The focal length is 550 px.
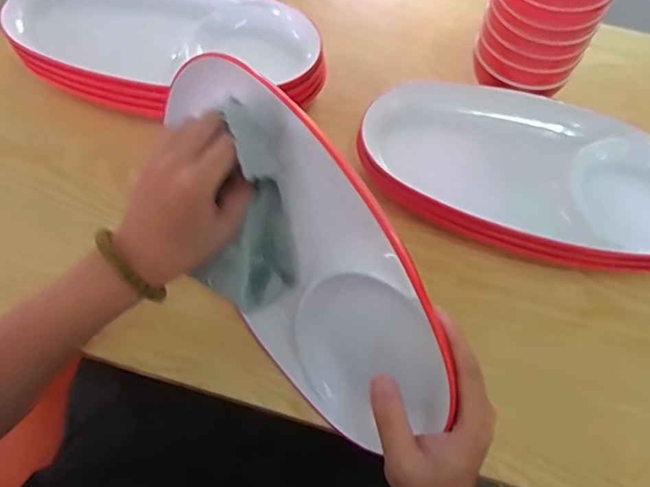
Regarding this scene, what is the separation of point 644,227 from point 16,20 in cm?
66.8

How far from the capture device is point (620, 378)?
0.474 meters

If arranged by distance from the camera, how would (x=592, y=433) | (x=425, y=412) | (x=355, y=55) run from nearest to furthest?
(x=425, y=412) → (x=592, y=433) → (x=355, y=55)

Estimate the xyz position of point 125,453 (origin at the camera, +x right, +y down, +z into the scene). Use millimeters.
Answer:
(-196, 206, 543)

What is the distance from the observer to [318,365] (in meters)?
0.435

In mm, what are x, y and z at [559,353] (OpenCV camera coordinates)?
(209, 98, 485)

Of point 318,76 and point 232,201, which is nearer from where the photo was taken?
point 232,201

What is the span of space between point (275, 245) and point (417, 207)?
0.491 ft

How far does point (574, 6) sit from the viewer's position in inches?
19.48

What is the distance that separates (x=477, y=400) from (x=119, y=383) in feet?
1.242

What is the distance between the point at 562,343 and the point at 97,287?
1.306 feet

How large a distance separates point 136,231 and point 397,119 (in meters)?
0.291

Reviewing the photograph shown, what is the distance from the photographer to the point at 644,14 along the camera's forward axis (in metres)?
1.619

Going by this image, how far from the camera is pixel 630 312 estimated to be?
1.650 feet

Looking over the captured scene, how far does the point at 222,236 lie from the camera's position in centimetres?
42.6

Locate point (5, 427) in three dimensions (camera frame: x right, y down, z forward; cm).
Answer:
(-25.6, 14.7, 44.4)

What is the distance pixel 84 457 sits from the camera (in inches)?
21.58

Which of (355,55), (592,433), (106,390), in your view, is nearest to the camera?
(592,433)

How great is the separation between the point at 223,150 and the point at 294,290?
0.422 feet

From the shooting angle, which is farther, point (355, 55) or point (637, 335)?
point (355, 55)

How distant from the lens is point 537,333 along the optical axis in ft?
1.612

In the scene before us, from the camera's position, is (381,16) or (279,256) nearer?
(279,256)

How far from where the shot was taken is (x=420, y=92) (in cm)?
55.4
